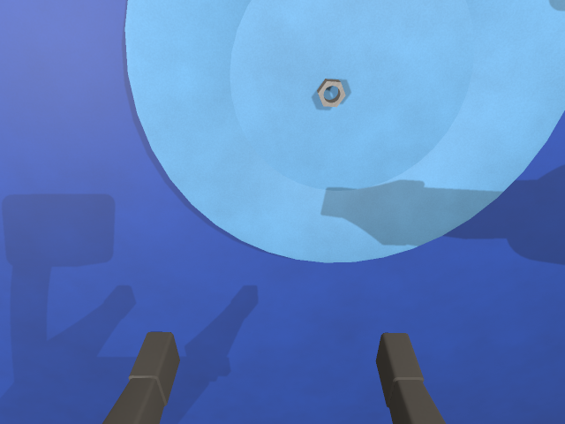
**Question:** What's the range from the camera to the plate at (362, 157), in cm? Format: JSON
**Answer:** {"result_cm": 21.0}

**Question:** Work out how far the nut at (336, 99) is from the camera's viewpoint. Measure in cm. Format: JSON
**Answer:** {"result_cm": 18.7}

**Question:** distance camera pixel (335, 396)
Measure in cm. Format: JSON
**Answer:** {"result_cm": 34.8}

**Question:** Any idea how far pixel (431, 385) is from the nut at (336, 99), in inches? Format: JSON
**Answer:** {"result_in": 11.8}

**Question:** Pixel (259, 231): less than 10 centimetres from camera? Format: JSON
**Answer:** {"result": false}

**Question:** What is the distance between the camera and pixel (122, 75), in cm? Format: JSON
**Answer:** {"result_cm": 18.7}

